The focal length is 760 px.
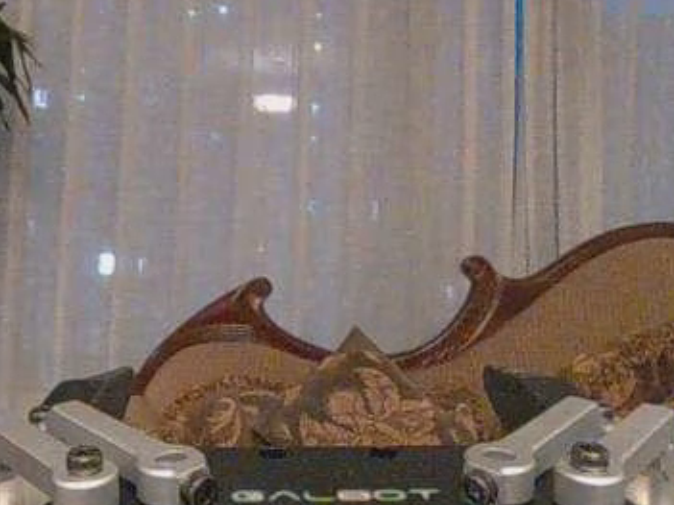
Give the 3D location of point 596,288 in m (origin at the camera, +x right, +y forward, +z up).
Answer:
(0.655, 1.995, -0.090)

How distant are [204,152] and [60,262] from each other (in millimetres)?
605

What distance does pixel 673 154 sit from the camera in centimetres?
271.9

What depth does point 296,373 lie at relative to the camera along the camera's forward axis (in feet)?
5.76

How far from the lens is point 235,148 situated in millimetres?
2529

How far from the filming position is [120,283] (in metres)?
2.50

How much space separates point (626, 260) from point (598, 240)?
3.40 inches

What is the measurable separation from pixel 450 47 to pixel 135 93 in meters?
1.08

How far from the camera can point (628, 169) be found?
2701 mm

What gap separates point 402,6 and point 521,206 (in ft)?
2.62

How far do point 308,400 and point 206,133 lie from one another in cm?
120.4

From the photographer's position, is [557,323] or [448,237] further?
[448,237]

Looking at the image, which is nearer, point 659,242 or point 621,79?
point 659,242

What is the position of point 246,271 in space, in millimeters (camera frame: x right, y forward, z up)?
(-306, 2547, -62)

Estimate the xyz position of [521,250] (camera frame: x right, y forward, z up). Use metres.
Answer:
(0.625, 2.658, 0.011)

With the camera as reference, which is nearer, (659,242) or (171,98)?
(659,242)

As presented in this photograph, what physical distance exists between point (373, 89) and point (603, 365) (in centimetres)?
122.0

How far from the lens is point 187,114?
8.223ft

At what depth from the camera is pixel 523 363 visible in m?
1.95

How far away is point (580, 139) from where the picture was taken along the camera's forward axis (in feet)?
8.81

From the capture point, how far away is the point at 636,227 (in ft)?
6.76
